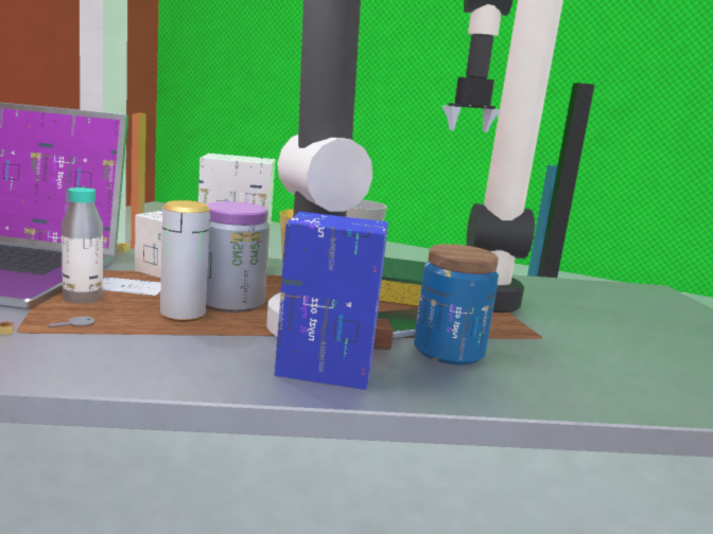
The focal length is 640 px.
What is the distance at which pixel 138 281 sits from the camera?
0.852 metres

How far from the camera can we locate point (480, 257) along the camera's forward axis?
67.9cm

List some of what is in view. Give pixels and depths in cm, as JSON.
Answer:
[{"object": "can", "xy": [184, 260], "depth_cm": 70.4}, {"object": "key", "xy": [75, 322], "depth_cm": 68.2}, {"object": "jar", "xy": [237, 256], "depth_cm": 75.2}]

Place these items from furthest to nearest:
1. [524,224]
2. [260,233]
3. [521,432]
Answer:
[524,224] > [260,233] > [521,432]

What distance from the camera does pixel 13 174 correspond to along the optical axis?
0.922m

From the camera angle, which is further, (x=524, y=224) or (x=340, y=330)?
(x=524, y=224)

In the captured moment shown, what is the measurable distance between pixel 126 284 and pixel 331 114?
0.378m

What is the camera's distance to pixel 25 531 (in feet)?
4.231

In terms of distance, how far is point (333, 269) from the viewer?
0.585 m

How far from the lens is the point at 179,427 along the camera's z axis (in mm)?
552

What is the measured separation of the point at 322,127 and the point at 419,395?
0.286 metres

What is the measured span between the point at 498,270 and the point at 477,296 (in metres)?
0.229

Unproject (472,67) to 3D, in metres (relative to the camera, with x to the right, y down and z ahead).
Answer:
(0.210, -0.364, 1.181)

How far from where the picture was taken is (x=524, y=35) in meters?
0.807

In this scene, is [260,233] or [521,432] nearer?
[521,432]

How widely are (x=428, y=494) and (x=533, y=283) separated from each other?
76.4 centimetres

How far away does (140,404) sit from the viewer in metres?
0.542

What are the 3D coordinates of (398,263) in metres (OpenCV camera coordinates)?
(0.061, -0.005, 0.948)
